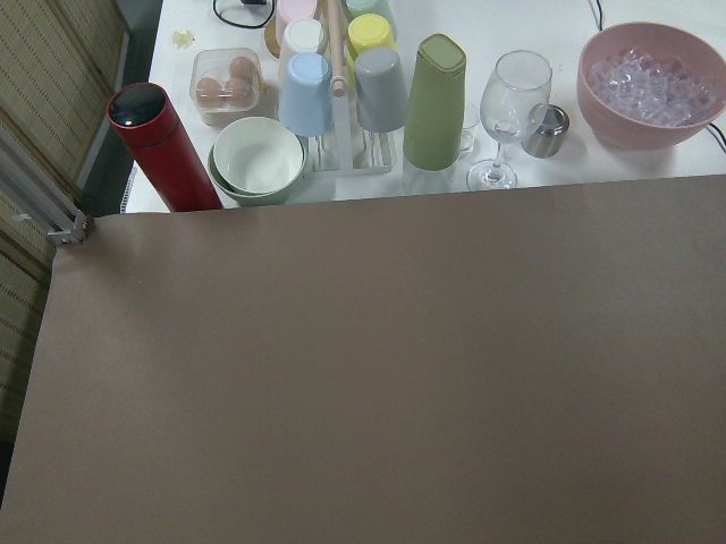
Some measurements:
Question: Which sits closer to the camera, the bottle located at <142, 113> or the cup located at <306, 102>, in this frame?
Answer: bottle

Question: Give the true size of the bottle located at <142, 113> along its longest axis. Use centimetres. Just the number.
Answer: 15.7

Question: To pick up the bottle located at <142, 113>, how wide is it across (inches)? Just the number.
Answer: 2.3

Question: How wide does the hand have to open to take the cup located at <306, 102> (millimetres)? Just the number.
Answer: 66

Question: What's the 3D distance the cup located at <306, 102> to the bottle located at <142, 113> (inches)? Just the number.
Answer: 7.7

